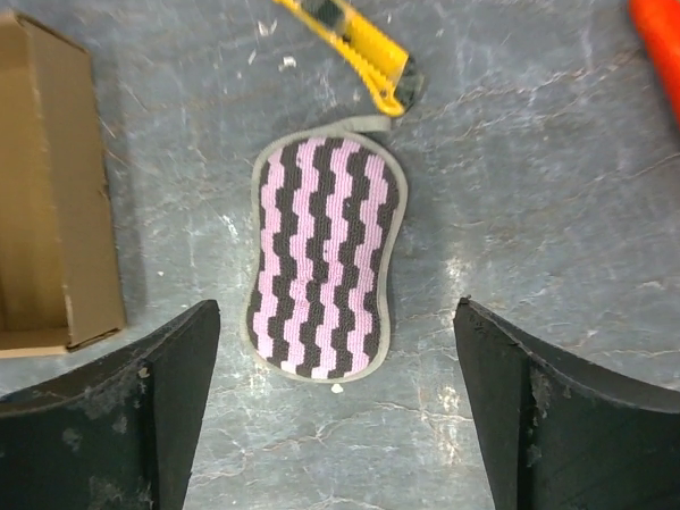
Is it pixel column 274, row 243 or pixel column 604, row 461 that's farther from the camera?
pixel column 274, row 243
pixel column 234, row 502 further than 0.2 metres from cam
yes
Which is further off, pixel column 481, row 356 or pixel column 234, row 49?
pixel column 234, row 49
Can you measure pixel column 481, row 356 to pixel column 604, row 461 (meters)?
0.059
How far does pixel column 18, row 23 lie from the point of view of this shot (meters)?
0.229
Tell me how far into the scene pixel column 673, row 272 sits, measured from the camera. Use meters.
0.250
